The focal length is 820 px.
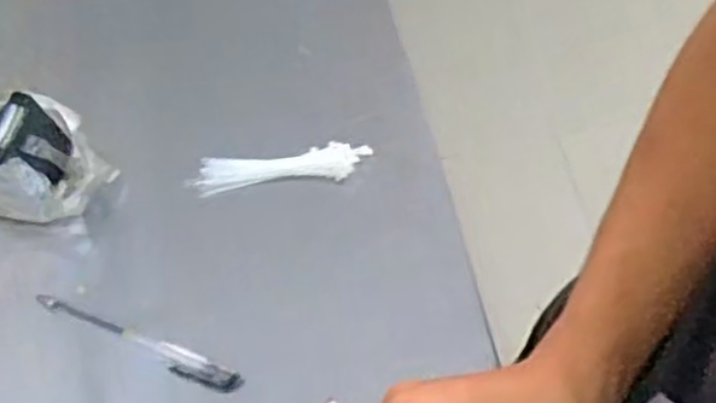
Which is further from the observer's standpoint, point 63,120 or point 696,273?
point 63,120

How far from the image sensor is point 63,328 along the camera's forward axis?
505 mm

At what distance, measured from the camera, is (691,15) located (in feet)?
7.972

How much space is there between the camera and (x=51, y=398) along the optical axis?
0.489 meters

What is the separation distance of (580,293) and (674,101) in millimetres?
100

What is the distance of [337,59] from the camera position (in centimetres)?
103.8

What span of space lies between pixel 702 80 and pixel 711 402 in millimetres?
147

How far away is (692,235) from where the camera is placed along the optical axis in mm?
378

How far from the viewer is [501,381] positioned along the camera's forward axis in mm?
372

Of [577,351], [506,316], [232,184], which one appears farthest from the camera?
[506,316]

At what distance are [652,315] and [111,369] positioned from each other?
30.9 centimetres

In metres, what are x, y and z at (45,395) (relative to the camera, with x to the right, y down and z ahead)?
(-0.192, 0.119, 0.490)

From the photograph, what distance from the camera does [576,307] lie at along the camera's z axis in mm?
384

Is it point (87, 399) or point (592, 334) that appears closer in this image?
point (592, 334)

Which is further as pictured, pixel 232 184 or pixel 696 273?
pixel 232 184

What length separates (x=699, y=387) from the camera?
0.353 m

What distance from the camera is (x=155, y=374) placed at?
19.47 inches

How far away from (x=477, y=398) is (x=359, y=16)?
721mm

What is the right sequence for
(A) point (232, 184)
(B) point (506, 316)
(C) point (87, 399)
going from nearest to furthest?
(C) point (87, 399), (A) point (232, 184), (B) point (506, 316)

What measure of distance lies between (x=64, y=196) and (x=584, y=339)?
1.167 ft

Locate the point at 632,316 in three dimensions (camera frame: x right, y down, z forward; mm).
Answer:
(118, 50, 373)

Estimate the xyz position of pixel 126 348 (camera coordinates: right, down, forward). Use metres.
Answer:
(-0.143, 0.091, 0.498)
